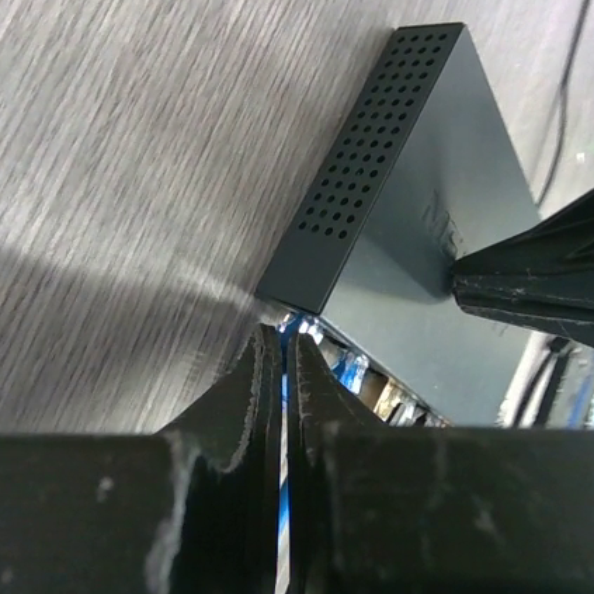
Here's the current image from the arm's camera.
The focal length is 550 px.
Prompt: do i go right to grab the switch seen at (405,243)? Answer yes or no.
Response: Yes

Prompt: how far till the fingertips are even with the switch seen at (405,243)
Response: 3.1 cm more.

